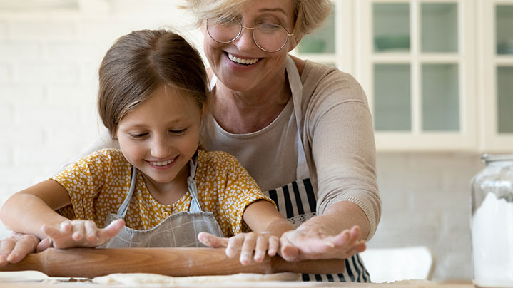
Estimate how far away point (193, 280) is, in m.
1.062
